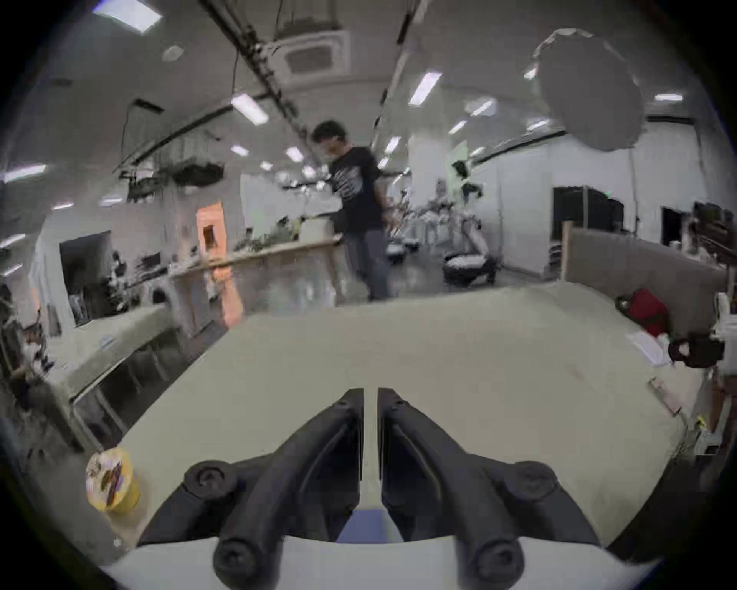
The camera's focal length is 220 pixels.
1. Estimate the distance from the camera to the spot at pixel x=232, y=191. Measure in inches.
Roughly 212.8 inches
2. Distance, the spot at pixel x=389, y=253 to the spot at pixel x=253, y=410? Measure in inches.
Roughly 137.6 inches
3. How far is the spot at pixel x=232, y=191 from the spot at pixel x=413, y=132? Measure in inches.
Roughly 221.2 inches
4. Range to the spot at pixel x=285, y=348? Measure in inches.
Roughly 30.3 inches
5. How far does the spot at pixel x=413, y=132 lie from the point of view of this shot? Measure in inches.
Roughly 188.0 inches
